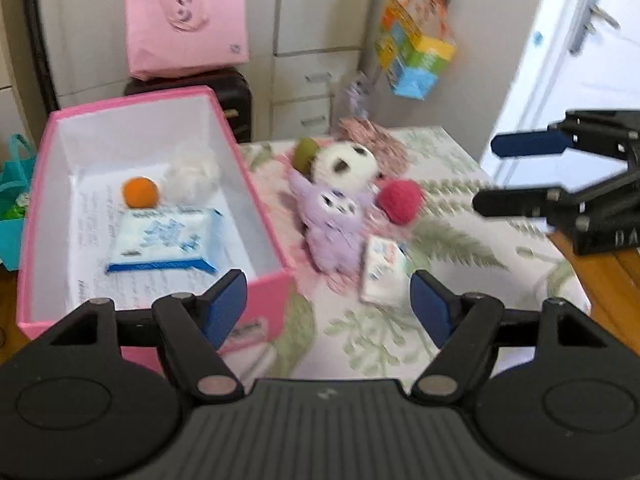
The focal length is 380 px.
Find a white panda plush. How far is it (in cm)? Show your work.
Position in the image: (346, 167)
Endpoints: (316, 155), (376, 177)
Apparent span = √((376 - 316)² + (177 - 155)²) = 64 px
Real span ≈ 7.8 cm
Depth = focal length × real span / apparent span = 380 × 7.8 / 64 = 46.3 cm
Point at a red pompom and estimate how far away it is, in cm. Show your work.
Position in the image: (400, 199)
Endpoints: (387, 182), (415, 217)
Apparent span = √((415 - 387)² + (217 - 182)²) = 45 px
Real span ≈ 5.5 cm
Depth = focal length × real span / apparent span = 380 × 5.5 / 45 = 46.4 cm
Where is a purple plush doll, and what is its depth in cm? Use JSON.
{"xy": [333, 215], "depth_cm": 39.7}
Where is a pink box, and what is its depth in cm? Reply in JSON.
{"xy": [97, 145], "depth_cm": 40.9}
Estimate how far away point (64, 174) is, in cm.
37.8
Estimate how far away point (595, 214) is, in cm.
13.7
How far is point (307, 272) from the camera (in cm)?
39.0
